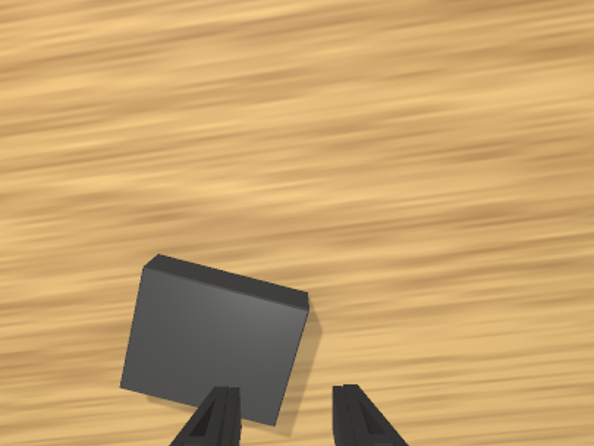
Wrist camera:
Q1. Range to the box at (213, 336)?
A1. approximately 193 millimetres

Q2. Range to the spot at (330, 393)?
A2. approximately 226 millimetres

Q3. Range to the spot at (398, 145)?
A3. approximately 203 millimetres

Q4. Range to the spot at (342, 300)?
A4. approximately 216 millimetres

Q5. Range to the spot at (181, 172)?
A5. approximately 203 millimetres

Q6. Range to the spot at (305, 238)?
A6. approximately 210 millimetres

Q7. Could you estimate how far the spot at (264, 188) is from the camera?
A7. approximately 205 millimetres

